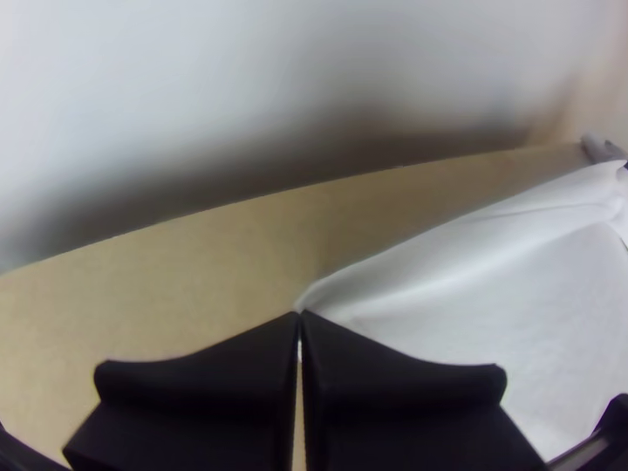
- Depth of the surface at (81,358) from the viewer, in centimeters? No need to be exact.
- 12 cm
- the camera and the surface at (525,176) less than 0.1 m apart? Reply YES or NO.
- NO
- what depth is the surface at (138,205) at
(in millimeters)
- 358 mm
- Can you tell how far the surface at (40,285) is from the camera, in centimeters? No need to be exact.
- 13 cm
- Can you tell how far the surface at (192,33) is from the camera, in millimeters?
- 236 mm
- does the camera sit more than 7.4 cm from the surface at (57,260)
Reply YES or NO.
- YES
